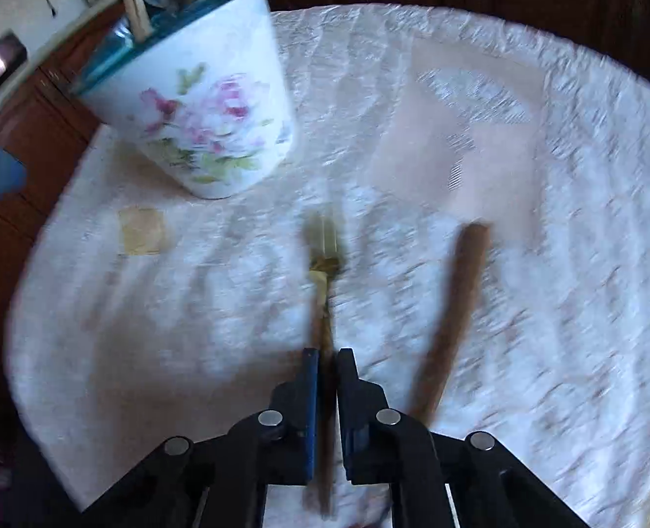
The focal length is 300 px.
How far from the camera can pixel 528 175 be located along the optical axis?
0.14 meters

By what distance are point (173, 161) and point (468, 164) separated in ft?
0.52

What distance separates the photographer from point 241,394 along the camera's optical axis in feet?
0.41

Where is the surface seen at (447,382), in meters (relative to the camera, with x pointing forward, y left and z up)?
(0.108, -0.050, -0.047)

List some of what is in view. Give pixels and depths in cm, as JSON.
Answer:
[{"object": "cup", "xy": [214, 120], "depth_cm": 12.2}, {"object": "gold fork", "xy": [324, 248], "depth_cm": 14.8}, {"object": "brown stick", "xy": [454, 311], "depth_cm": 12.0}]

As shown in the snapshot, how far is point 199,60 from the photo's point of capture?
3.66 inches

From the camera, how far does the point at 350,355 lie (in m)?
0.11

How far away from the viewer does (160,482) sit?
0.160ft

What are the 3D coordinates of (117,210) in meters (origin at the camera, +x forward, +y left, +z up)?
(0.210, 0.174, 0.048)

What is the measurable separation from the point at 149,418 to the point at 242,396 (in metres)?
0.06

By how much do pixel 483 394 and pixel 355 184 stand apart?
121 mm

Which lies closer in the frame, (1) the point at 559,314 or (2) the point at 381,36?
(1) the point at 559,314

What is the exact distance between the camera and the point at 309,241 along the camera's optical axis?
5.99 inches

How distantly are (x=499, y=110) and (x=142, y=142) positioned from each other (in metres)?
0.20

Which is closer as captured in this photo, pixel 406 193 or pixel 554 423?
pixel 554 423

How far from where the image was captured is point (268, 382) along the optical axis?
4.94 inches

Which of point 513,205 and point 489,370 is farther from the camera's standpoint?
point 513,205

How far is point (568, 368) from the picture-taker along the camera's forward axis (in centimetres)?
9.5
